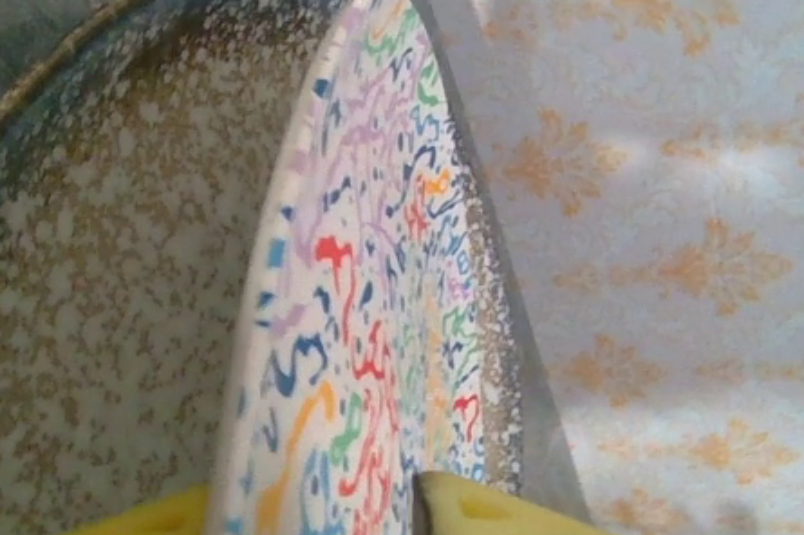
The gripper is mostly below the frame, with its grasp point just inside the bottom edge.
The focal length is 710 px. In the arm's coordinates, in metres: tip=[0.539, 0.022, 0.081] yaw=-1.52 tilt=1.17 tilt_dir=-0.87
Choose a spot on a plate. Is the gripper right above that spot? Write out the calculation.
Plate: at (369, 284)
Where the gripper would land: (58, 480)
Error right in the image ≈ 0.022 m
Error up in the image ≈ 0.032 m
Image right, in the arm's axes = (cos(yaw), sin(yaw)) = (cos(-1.52), sin(-1.52)) = (0.051, -0.999)
Image up, in the arm's axes = (-sin(yaw), cos(yaw)) = (0.999, 0.051)
Move = error right × image right + error up × image up = 0.022 × (0.051, -0.999) + 0.032 × (0.999, 0.051) = (0.033, -0.020) m
New position = tip + move = (0.539, 0.022) + (0.033, -0.020) = (0.572, 0.002) m
Distance to move = √(0.033² + (-0.020)²) = 0.039 m
Lined up (within 0.02 m)? 0.039 ≥ 0.02, so no
